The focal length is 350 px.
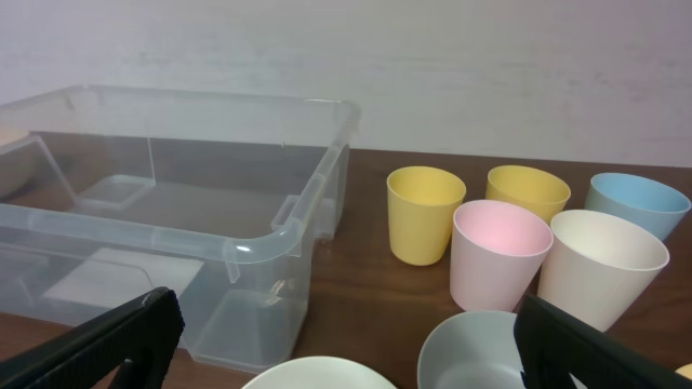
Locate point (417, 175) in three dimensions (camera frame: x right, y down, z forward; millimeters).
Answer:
(79, -18, 368)

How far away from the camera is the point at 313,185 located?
23.0 cm

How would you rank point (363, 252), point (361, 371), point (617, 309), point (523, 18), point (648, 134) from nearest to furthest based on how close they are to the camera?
point (361, 371) → point (617, 309) → point (363, 252) → point (523, 18) → point (648, 134)

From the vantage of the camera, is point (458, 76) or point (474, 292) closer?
point (474, 292)

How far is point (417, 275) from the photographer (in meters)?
0.350

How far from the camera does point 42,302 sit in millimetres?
271

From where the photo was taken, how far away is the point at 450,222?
1.064ft

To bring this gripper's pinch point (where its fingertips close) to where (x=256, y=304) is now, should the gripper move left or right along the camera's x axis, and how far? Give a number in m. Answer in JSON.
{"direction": "left", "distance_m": 0.051}

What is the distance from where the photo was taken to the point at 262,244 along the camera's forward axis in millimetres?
180

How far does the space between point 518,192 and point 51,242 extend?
1.325 ft

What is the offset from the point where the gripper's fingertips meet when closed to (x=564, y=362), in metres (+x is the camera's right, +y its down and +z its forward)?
(0.047, 0.001, -0.021)

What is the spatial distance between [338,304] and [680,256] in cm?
37.2

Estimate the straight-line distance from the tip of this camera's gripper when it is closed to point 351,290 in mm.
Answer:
244

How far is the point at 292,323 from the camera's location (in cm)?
25.5

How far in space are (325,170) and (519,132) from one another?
427 mm

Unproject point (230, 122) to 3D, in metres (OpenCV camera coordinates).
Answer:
(-0.135, -0.085, 0.421)

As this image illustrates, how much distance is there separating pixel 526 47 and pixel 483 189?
21.0cm

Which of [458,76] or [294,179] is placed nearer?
[294,179]

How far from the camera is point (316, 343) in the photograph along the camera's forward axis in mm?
282

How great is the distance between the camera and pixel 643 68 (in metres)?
0.487

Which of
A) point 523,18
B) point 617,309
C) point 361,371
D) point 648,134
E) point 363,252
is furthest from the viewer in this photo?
point 648,134

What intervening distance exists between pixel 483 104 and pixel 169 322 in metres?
0.545

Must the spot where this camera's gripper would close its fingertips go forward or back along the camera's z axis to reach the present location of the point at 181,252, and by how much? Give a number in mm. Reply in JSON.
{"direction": "forward", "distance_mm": 88}

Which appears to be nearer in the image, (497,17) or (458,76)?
(497,17)

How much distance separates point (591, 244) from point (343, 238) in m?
0.237

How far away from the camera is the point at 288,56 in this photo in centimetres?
53.2

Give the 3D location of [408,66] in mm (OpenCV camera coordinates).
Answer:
(97, -187, 518)
